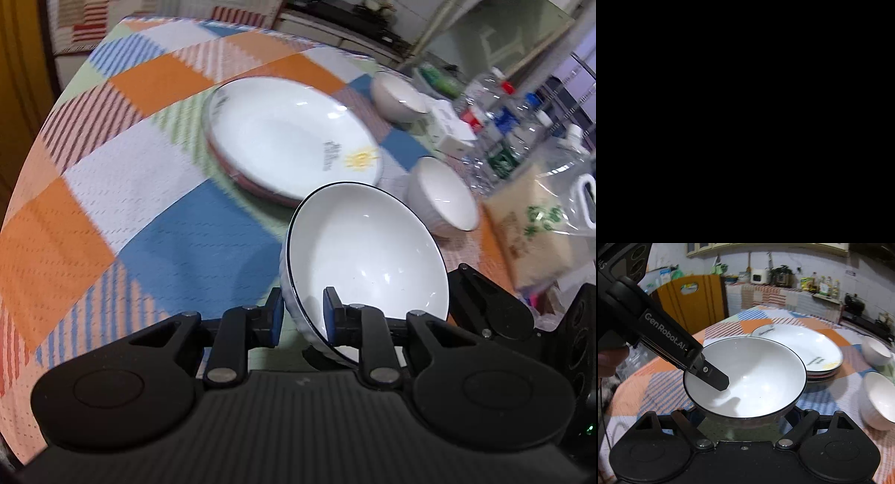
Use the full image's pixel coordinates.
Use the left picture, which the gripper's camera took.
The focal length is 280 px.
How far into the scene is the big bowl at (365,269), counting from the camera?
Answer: Its depth is about 18.1cm.
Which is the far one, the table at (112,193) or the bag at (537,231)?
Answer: The bag is the more distant one.
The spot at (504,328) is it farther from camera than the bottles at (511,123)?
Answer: no
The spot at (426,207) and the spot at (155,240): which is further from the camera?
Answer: That would be the spot at (426,207).
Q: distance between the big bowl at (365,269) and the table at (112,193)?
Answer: Straight line: 23.6cm.
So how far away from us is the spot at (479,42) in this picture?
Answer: 139.6cm.
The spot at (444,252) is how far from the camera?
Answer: Roughly 36.0cm.
